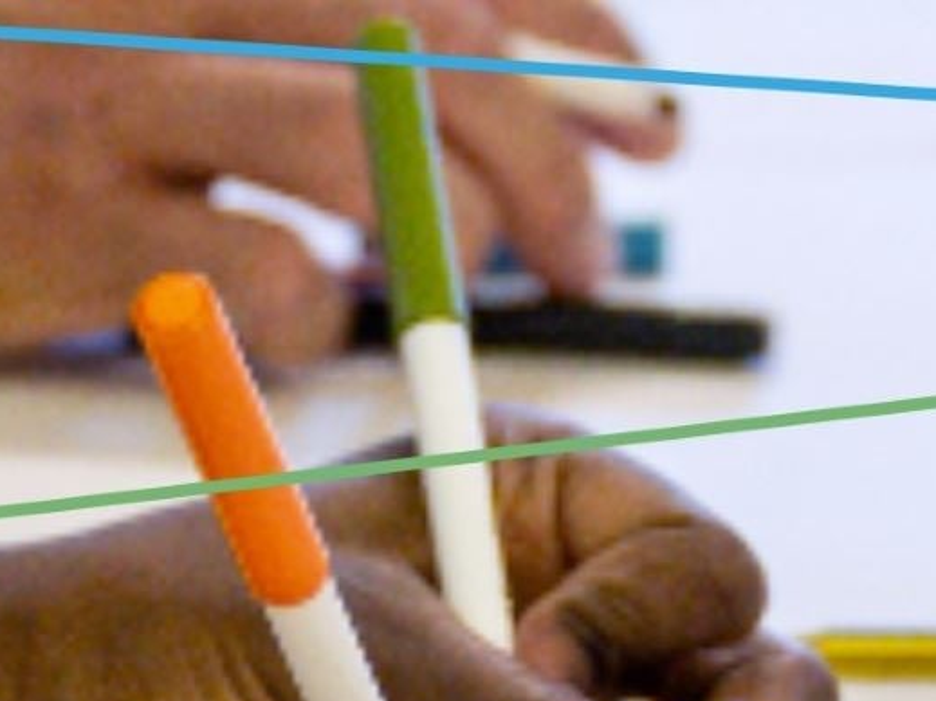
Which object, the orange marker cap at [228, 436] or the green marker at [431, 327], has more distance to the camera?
Probably the green marker.
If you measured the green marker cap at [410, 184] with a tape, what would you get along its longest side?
Best guess, 4.8 cm.
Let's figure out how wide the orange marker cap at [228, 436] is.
Around 1.0 cm, I'd say.
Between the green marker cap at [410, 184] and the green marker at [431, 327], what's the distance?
About 2.6 cm, straight-line.
